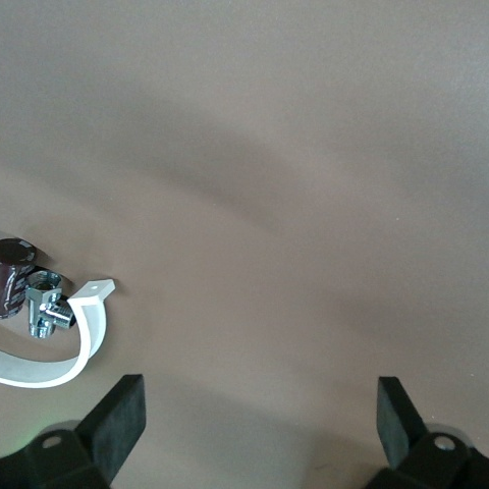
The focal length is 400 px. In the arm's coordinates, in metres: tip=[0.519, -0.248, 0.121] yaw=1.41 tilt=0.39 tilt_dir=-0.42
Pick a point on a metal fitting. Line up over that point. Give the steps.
Metal fitting: pixel (50, 311)
Spot straight below the gripper: (288, 255)
Offset right in the image ≈ -0.187 m
Offset up in the image ≈ -0.050 m
Image right, in the arm's axes = (cos(yaw), sin(yaw)) = (cos(1.41), sin(1.41)) = (0.160, 0.987)
Image up, in the arm's axes = (-sin(yaw), cos(yaw)) = (-0.987, 0.160)
Move = offset right · image right + offset up · image up = -0.187 · (0.160, 0.987) + (-0.050) · (-0.987, 0.160) = (0.019, -0.193) m
Target = tip + move = (0.519, -0.248) + (0.019, -0.193) = (0.538, -0.441) m
Distance to move = √(0.019² + (-0.193)²) = 0.194 m
Lined up to begin with (within 0.02 m)? 0.194 ≥ 0.02, so no
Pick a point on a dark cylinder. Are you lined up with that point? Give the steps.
Dark cylinder: pixel (11, 257)
Spot straight below the gripper: (288, 255)
Offset right in the image ≈ -0.201 m
Offset up in the image ≈ 0.000 m
Image right, in the arm's axes = (cos(yaw), sin(yaw)) = (cos(1.41), sin(1.41)) = (0.160, 0.987)
Image up, in the arm's axes = (-sin(yaw), cos(yaw)) = (-0.987, 0.160)
Move = offset right · image right + offset up · image up = -0.201 · (0.160, 0.987) + 0.000 · (-0.987, 0.160) = (-0.032, -0.198) m
Target = tip + move = (0.519, -0.248) + (-0.032, -0.198) = (0.487, -0.446) m
Distance to move = √((-0.032)² + (-0.198)²) = 0.201 m
Lined up (within 0.02 m)? 0.201 ≥ 0.02, so no
